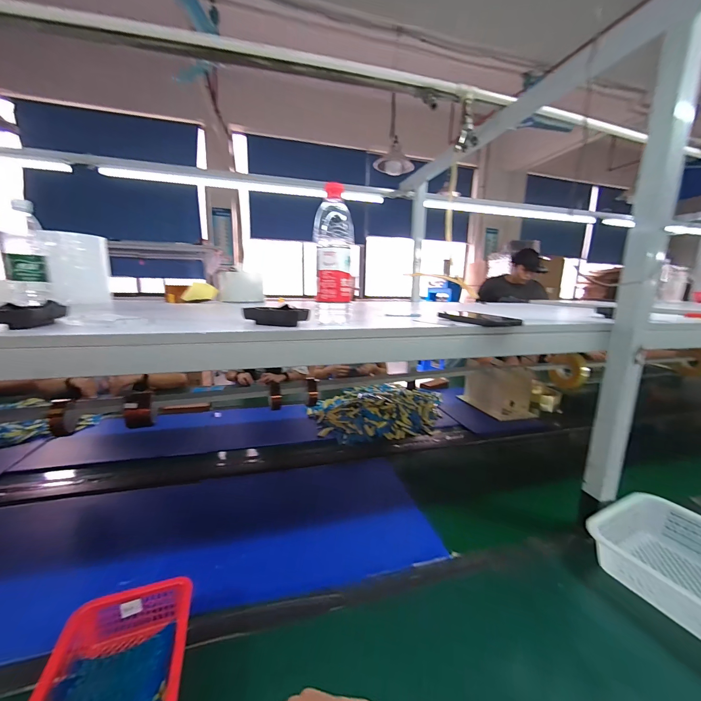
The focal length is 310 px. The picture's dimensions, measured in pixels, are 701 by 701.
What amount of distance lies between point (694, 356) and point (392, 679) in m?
2.516

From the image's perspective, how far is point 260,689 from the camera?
421 mm

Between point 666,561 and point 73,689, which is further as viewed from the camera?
point 666,561

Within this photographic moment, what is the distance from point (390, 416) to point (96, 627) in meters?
0.954

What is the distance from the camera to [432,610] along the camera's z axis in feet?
1.740

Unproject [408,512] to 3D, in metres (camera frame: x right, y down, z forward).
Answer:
(0.140, 0.390, 0.747)

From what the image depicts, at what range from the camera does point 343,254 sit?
0.505m

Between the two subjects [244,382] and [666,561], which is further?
[244,382]

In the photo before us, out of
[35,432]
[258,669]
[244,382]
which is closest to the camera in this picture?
[258,669]

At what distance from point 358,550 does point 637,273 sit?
783 millimetres

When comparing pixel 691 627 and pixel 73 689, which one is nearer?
pixel 73 689

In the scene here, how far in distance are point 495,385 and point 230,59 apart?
1.384 m

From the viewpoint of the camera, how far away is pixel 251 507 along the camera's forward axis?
800 millimetres

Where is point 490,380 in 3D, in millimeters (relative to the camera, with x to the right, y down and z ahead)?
(617, 132, 1373)

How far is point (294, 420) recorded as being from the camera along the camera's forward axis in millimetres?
1279

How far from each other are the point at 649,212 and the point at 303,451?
102.1cm

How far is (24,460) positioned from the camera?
3.004ft

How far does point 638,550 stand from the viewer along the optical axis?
2.250 feet

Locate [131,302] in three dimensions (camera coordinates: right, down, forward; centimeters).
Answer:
(-71.0, -15.6, 100.8)

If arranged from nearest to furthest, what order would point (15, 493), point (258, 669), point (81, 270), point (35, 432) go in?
point (258, 669), point (15, 493), point (81, 270), point (35, 432)

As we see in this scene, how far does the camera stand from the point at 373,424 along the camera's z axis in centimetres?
118.9

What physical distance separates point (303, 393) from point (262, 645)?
0.653 meters

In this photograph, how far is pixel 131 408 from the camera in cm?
85.0
